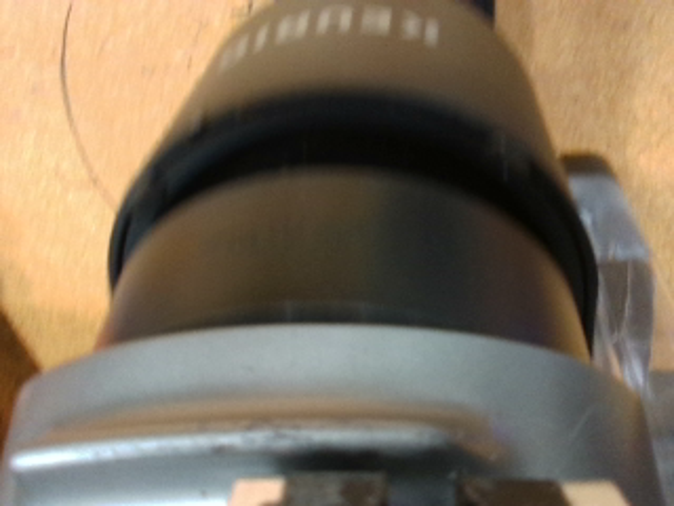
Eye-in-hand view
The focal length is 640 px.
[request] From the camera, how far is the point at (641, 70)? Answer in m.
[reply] Approximately 0.394 m.
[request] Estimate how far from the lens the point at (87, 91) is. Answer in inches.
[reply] Approximately 17.0 in.
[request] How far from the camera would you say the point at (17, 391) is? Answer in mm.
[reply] Approximately 560 mm.
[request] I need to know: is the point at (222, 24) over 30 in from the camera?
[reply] No.
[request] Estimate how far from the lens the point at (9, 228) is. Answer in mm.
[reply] Approximately 503 mm.
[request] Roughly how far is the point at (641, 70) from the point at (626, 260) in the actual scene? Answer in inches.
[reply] Approximately 4.9 in.
